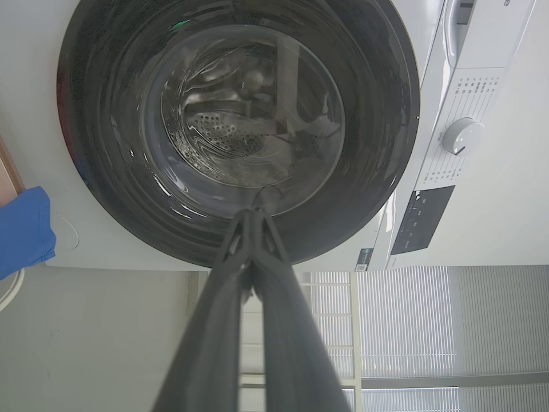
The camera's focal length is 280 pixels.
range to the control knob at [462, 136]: 0.42m
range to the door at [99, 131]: 0.37m
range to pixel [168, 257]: 0.56m
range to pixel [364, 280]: 2.11m
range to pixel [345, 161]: 0.43m
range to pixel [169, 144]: 0.45m
